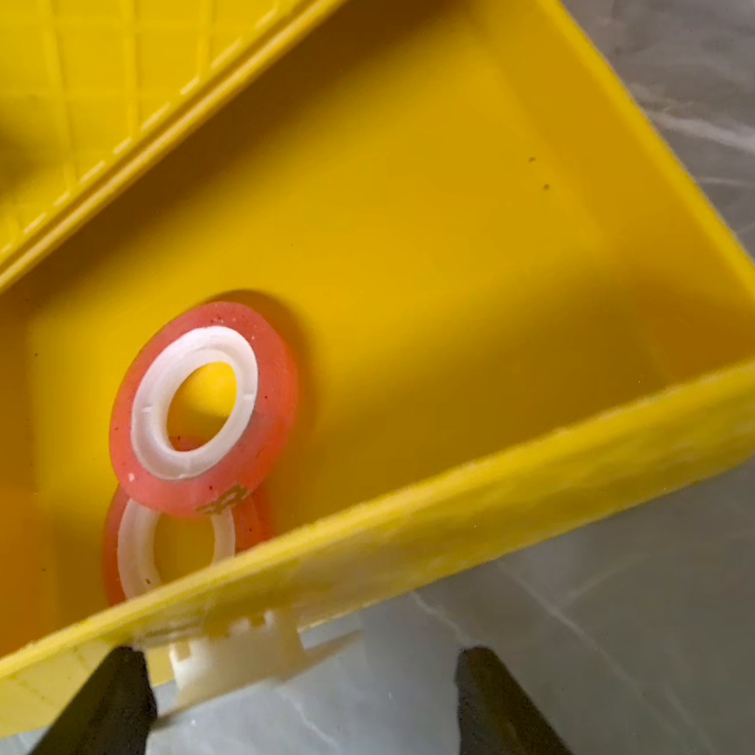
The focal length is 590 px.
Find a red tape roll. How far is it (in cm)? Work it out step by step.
Position in the image: (189, 483)
Edges: (150, 507), (259, 314)
Span in pixels = sqrt((259 - 150)**2 + (507 - 314)**2) = 222 px
True span ~ 5.4 cm
Distance from the camera = focal length * true span / span in pixels = 590 * 5.4 / 222 = 14.4 cm
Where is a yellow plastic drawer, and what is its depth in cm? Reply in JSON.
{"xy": [545, 337], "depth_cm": 12.5}
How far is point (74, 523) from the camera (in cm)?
18.3
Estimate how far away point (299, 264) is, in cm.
16.3
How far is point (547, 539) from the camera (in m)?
0.114
